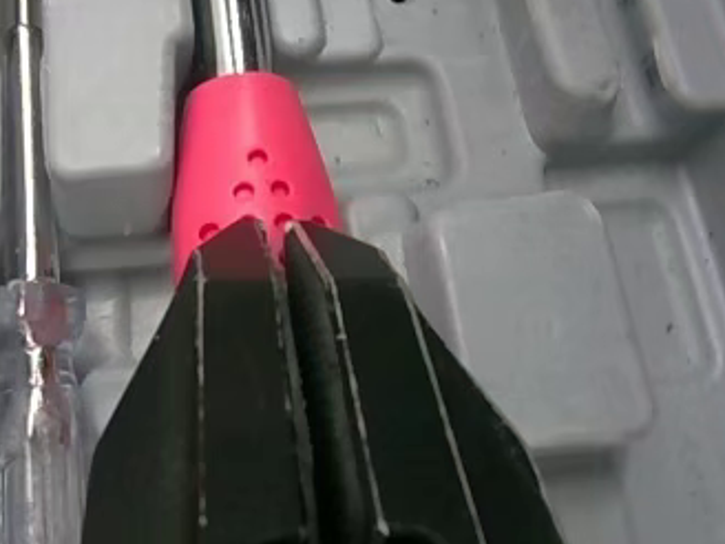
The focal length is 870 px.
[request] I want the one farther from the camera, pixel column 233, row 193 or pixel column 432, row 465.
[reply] pixel column 233, row 193
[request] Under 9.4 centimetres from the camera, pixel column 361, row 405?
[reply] yep
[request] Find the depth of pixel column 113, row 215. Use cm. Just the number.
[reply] 11
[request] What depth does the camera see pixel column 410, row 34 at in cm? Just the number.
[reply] 13
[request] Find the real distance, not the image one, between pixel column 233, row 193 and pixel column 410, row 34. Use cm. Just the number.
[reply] 4
